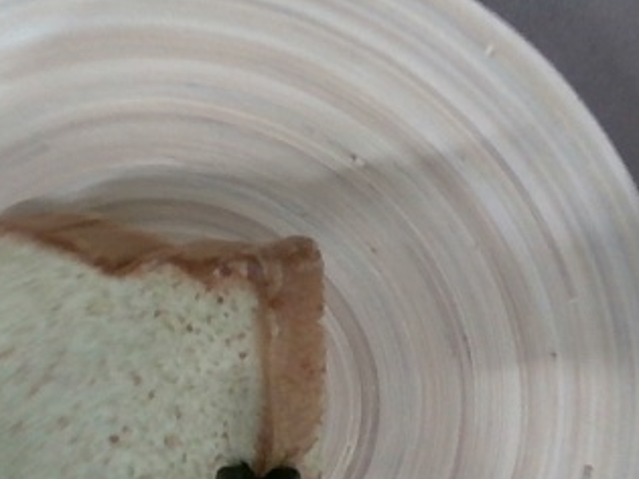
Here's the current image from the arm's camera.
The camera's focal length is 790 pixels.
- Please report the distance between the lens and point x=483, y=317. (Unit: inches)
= 9.0
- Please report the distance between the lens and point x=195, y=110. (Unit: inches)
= 8.7
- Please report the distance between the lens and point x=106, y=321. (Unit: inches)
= 6.9
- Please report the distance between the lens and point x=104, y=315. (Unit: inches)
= 6.8
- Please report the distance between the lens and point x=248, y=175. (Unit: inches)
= 9.0
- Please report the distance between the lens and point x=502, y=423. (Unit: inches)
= 9.3
